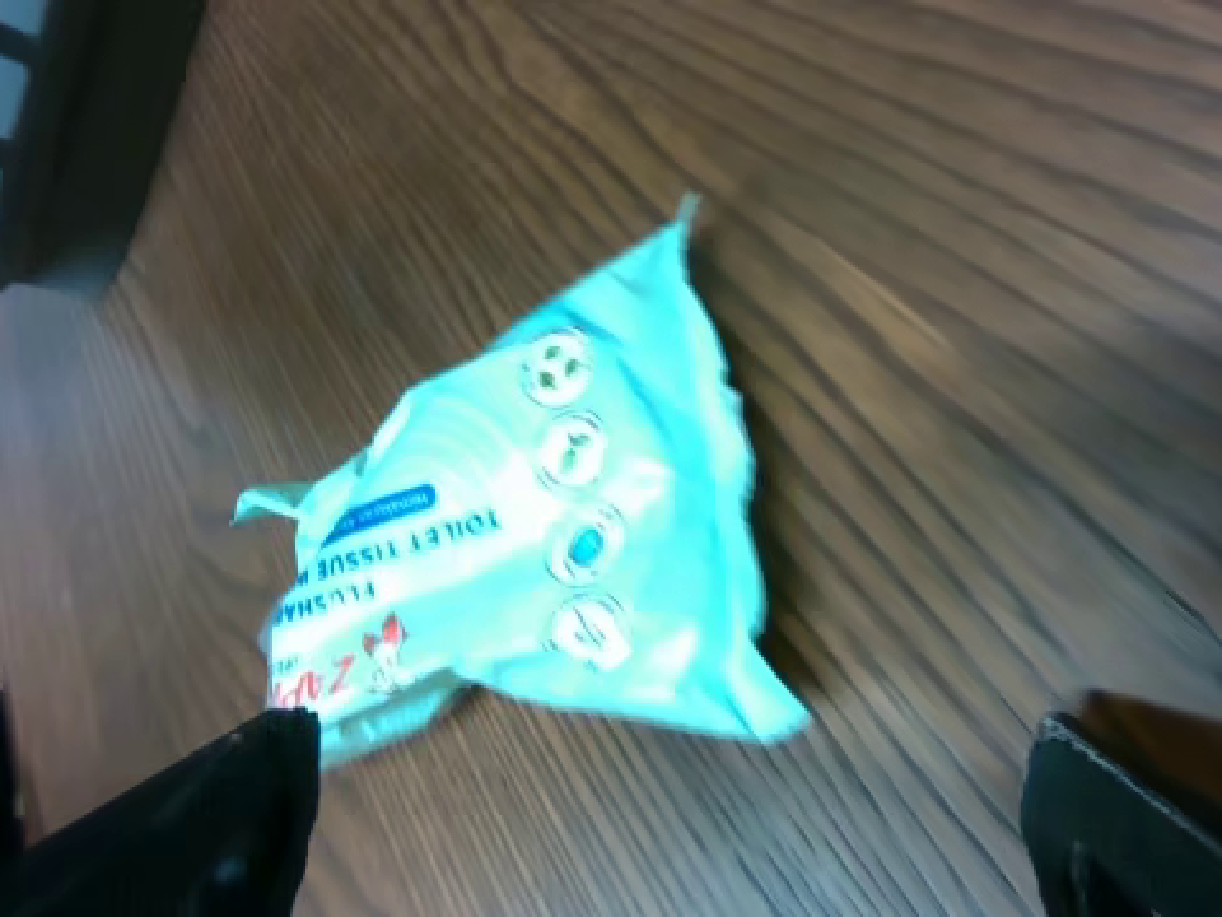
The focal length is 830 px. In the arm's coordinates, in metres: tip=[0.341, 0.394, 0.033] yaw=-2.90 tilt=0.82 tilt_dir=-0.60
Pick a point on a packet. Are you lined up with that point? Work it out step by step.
Packet: at (530, 564)
Going straight down, the gripper lands at: (780, 724)
Offset right in the picture ≈ -0.040 m
Offset up in the picture ≈ 0.022 m
Picture right, in the arm's axes = (cos(yaw), sin(yaw)) = (cos(-2.90), sin(-2.90)) = (-0.971, -0.239)
Picture up, in the arm's axes = (-sin(yaw), cos(yaw)) = (0.239, -0.971)
Move = offset right × picture right + offset up × picture up = -0.040 × (-0.971, -0.239) + 0.022 × (0.239, -0.971) = (0.044, -0.012) m
Target = tip + move = (0.341, 0.394) + (0.044, -0.012) = (0.385, 0.382) m
Distance to move = √(0.044² + (-0.012)²) = 0.046 m
Lined up (within 0.02 m)? 0.046 ≥ 0.02, so no
